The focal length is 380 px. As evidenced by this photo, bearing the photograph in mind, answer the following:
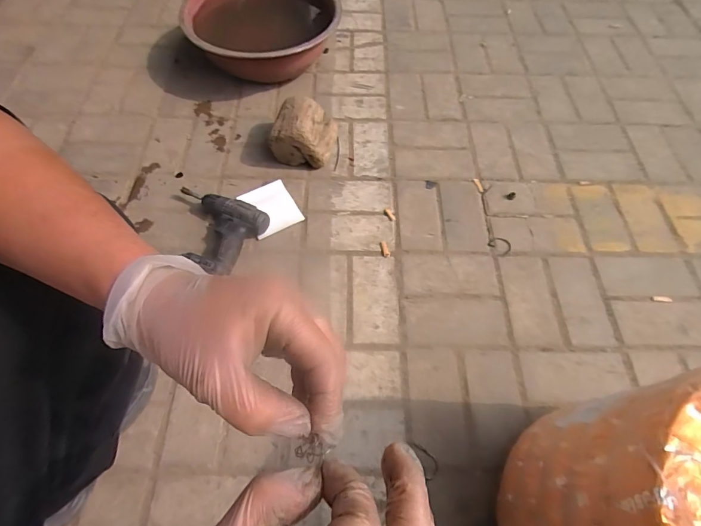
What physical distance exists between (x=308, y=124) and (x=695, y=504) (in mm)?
800

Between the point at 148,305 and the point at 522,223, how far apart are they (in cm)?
78.6

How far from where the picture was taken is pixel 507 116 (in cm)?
99.1

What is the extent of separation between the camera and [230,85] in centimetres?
106.4

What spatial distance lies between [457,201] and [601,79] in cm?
61.7

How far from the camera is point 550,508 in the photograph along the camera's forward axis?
0.418 metres

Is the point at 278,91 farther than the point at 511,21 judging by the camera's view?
No

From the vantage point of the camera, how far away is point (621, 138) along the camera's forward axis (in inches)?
37.07

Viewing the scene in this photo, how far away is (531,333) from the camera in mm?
708

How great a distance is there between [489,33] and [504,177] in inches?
23.25

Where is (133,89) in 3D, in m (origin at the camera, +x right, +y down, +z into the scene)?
(-0.582, -0.464, 1.030)

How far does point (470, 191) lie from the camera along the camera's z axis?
867 millimetres

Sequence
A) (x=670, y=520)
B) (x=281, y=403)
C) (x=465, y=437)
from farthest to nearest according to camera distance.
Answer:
(x=465, y=437) → (x=670, y=520) → (x=281, y=403)

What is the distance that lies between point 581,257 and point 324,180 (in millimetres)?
569

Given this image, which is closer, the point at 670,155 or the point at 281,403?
the point at 281,403

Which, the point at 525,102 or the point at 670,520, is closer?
the point at 670,520

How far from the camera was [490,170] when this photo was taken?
0.895 meters

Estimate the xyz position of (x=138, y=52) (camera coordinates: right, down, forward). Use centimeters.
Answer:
(-61.1, -60.6, 110.8)

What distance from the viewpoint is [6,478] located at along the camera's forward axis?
31.3 cm

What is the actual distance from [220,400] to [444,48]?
1251 millimetres

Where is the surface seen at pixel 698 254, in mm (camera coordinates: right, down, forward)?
(713, -18, 788)

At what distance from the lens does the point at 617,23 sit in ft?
3.986

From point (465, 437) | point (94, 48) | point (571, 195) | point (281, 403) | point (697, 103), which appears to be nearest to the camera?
point (281, 403)
